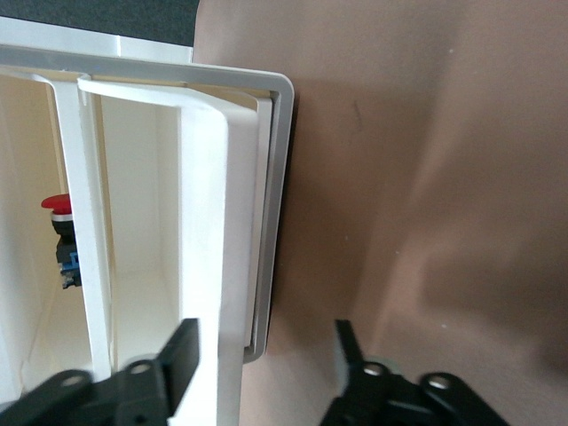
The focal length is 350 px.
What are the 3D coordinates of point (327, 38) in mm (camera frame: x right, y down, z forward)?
(27, -120, 230)

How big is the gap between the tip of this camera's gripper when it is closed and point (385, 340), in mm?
71

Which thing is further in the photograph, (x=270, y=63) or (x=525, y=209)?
(x=270, y=63)

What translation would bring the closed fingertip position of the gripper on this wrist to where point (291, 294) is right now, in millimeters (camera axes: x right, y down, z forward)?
(14, 5, 136)

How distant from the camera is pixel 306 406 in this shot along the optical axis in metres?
0.28

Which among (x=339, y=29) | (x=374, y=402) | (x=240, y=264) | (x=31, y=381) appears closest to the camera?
(x=374, y=402)

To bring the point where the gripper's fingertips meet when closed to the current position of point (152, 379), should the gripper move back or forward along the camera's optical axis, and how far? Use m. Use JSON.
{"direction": "back", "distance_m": 0.056}

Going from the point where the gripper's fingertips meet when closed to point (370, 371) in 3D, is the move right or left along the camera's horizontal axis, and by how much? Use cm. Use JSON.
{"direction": "right", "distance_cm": 3.8}

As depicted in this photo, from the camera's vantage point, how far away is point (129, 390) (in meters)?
0.10

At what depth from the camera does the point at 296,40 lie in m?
0.27

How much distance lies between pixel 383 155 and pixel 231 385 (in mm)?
139

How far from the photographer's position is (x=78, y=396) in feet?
0.34

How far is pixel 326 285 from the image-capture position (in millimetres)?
246

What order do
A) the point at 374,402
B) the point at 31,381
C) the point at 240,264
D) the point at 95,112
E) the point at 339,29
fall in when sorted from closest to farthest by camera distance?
the point at 374,402
the point at 240,264
the point at 339,29
the point at 95,112
the point at 31,381

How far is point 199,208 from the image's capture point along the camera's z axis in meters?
0.20

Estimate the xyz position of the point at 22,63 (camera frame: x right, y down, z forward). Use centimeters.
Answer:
(-14.7, -8.5, 19.0)

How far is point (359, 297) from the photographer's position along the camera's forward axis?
21.1 cm

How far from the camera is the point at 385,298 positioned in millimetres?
190

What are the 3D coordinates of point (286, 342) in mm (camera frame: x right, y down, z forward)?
(-1, 115, 315)

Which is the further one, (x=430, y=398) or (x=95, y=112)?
(x=95, y=112)

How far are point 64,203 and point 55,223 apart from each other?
0.073 ft

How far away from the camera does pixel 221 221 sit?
12.8 cm

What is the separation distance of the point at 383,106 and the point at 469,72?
0.05 metres

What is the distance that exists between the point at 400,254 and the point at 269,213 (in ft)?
0.48

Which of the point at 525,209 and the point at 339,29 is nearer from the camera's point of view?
the point at 525,209

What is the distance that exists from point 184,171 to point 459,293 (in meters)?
0.18

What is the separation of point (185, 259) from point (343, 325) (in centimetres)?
15.9
